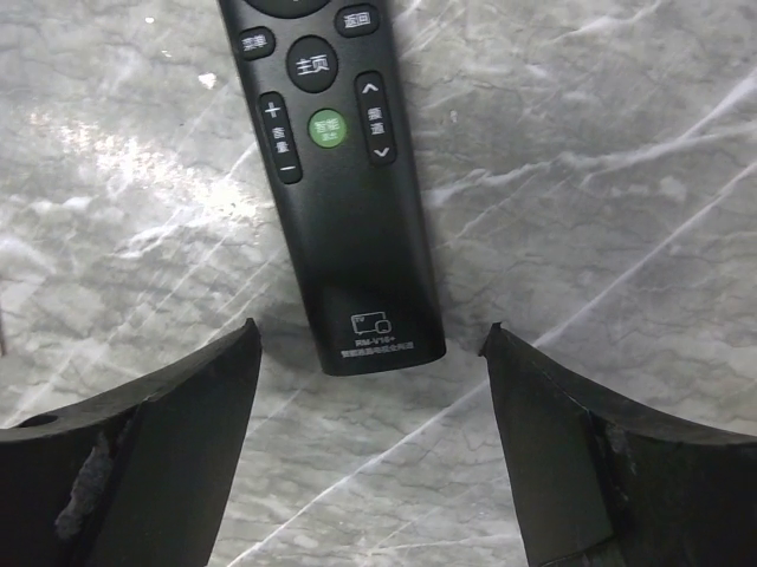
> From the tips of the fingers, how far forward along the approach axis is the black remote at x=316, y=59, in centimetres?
Approx. 2.7 centimetres
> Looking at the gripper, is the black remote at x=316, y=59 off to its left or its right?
Left
